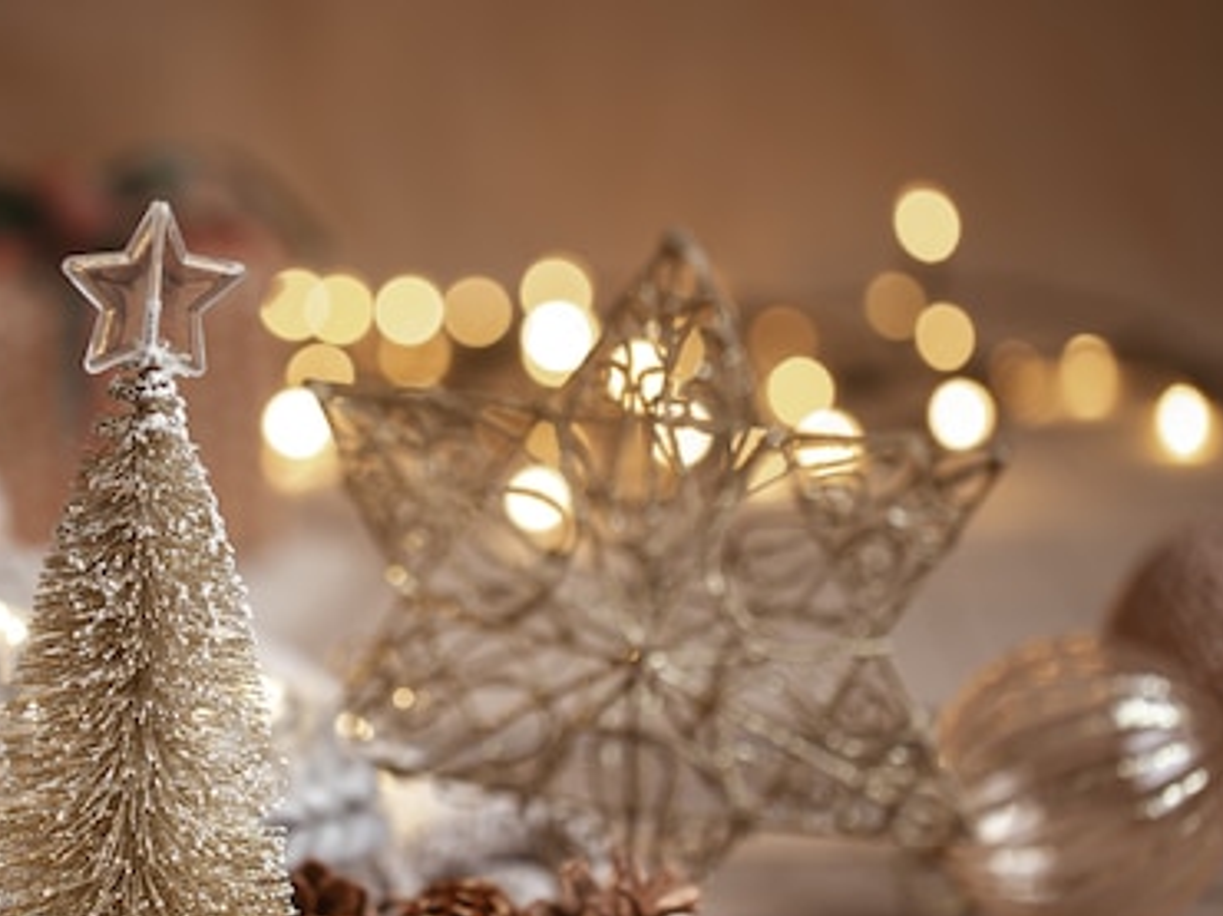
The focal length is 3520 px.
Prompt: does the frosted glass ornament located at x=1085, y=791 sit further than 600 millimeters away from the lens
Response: Yes

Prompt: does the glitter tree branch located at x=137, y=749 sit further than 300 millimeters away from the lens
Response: Yes

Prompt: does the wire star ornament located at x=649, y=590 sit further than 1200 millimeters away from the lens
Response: No

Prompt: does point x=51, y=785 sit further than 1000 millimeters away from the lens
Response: No

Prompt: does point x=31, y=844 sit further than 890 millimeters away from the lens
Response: No

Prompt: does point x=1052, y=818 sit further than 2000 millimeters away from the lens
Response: No

